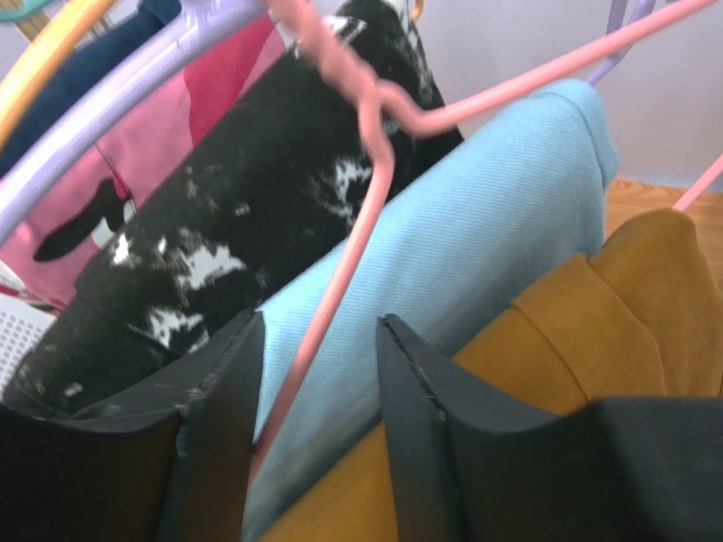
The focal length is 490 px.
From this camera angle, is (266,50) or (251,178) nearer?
(251,178)

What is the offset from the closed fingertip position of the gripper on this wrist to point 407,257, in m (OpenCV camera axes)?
(0.030, -0.022, 0.037)

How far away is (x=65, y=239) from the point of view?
273mm

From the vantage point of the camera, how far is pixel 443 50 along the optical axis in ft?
1.91

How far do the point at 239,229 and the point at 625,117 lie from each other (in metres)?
0.54

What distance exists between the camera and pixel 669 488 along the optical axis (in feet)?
0.11

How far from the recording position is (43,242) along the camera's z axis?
267 millimetres

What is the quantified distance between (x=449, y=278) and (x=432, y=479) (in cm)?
12.6

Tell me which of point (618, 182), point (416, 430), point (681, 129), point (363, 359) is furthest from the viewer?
point (618, 182)

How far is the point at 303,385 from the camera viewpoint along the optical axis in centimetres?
17.8

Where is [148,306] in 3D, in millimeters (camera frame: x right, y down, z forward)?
(-86, 14, 189)

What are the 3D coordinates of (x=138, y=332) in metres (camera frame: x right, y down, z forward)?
(-0.091, 0.025, 0.189)

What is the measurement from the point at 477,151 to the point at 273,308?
10.3cm

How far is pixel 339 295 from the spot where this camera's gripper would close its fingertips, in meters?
0.02

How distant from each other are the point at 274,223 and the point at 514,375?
11.1 cm

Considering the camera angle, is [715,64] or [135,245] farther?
[715,64]

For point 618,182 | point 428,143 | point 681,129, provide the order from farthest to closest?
1. point 618,182
2. point 681,129
3. point 428,143

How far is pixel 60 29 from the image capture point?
12.8 centimetres

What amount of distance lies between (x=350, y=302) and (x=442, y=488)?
0.12 meters

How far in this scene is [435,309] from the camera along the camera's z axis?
19.6 centimetres

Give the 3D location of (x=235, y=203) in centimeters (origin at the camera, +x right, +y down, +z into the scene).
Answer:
(-5.2, -2.8, 19.6)

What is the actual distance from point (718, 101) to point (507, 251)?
468 mm

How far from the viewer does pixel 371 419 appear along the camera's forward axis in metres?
0.20

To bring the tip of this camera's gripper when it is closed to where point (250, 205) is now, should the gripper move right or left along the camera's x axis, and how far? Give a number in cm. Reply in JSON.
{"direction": "left", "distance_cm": 3.3}

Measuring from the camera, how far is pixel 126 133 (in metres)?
0.27

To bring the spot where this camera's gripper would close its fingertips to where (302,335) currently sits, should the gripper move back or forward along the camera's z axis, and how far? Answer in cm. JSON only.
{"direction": "forward", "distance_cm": 2.6}
